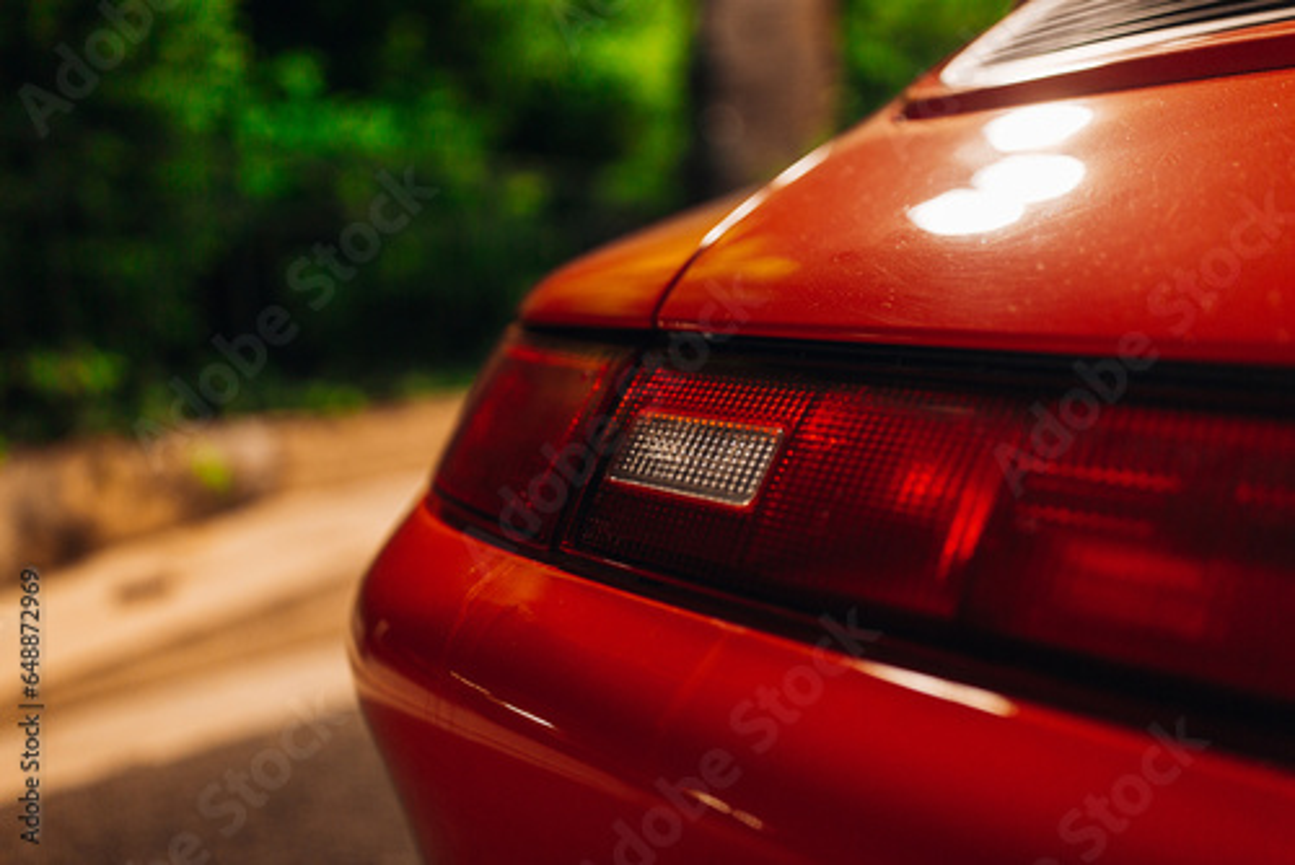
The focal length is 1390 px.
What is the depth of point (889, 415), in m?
0.775
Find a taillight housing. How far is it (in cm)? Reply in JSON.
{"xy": [529, 433], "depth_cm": 95.1}
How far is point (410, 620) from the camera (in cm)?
93.5
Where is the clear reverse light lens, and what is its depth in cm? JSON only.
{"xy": [695, 457], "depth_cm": 83.6}
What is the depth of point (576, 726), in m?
0.803
